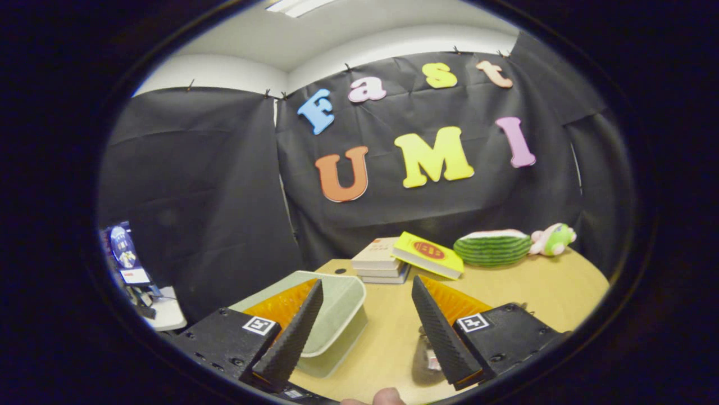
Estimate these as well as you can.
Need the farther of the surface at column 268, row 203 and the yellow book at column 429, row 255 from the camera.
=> the surface at column 268, row 203
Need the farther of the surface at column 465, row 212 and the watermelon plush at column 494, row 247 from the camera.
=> the surface at column 465, row 212
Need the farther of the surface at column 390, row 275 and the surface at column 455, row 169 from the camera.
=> the surface at column 455, row 169
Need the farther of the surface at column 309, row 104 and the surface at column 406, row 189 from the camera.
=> the surface at column 309, row 104
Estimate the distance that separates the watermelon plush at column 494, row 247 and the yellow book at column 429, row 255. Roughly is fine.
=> 9 inches
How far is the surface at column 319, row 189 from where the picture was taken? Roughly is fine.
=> 43 inches
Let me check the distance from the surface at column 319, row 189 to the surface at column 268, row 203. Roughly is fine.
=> 13 inches
